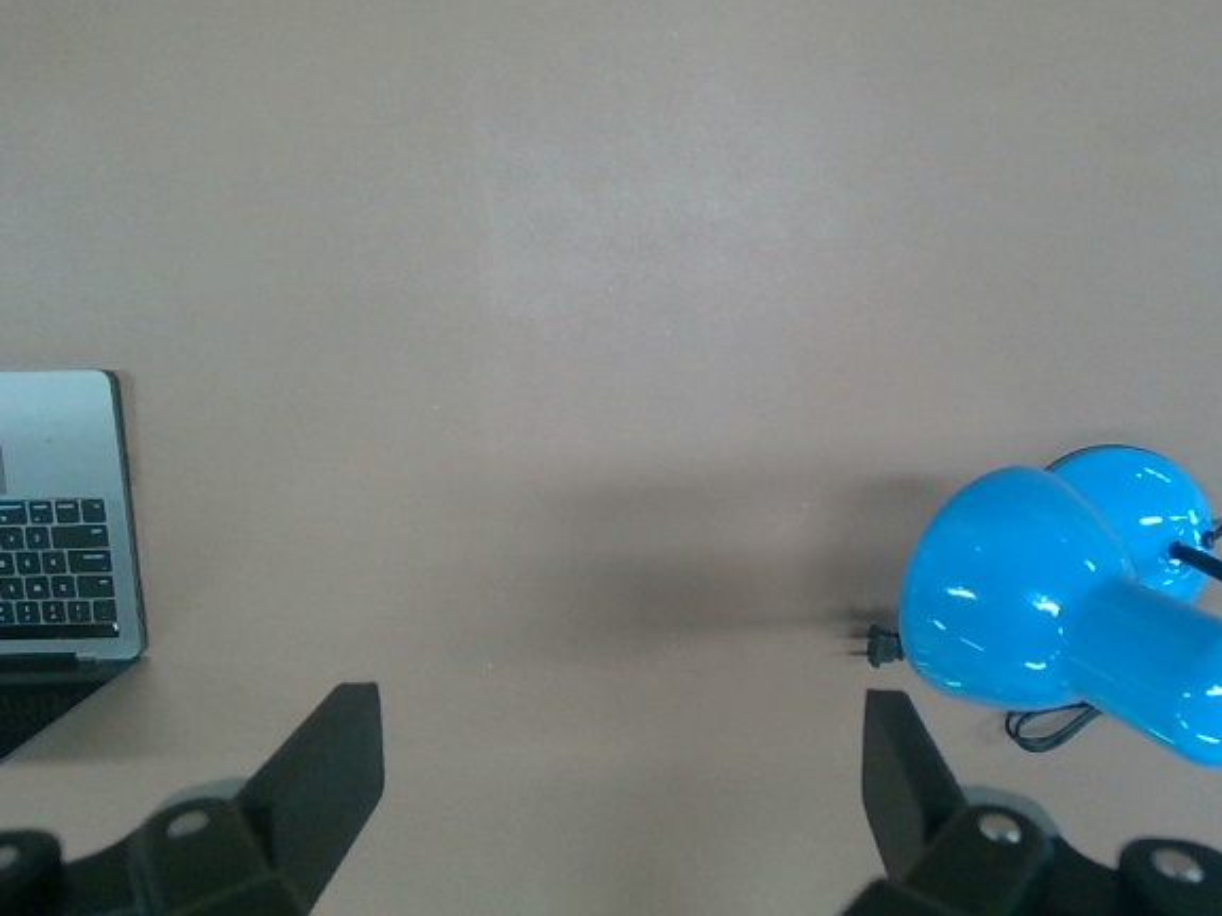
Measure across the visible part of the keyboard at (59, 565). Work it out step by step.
True size ≈ 10.2 cm
Edges: (59, 500), (59, 638)
Size in pixels = 638 − 500 = 138 px
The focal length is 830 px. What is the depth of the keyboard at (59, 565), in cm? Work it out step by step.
Distance from the camera = focal length × true size ÷ size in pixels = 830 × 10.2 ÷ 138 = 61.3 cm
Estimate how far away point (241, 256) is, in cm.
56.4
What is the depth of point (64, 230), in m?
0.566
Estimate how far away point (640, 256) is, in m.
0.558
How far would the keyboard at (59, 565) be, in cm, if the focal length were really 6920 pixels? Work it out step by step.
Distance from the camera = focal length × true size ÷ size in pixels = 6920 × 10.2 ÷ 138 = 511.5 cm
